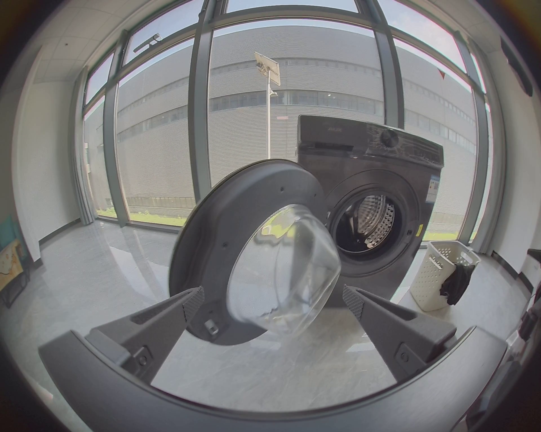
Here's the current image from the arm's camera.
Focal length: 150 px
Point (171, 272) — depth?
162 mm
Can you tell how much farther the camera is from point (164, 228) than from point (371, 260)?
892 mm
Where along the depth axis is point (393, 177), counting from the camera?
398 mm
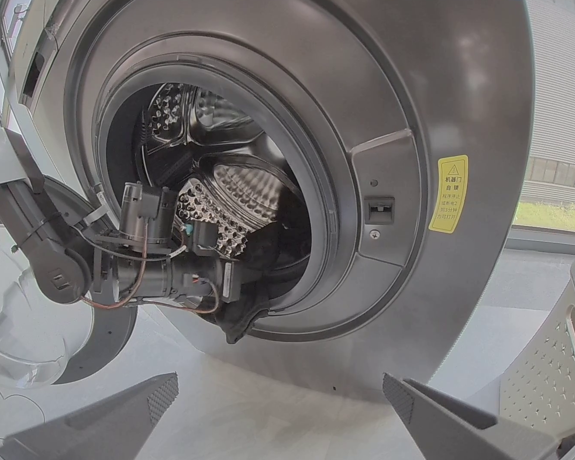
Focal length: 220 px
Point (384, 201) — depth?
154 mm
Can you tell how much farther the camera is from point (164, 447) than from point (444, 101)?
252 mm
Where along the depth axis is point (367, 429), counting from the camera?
344 mm
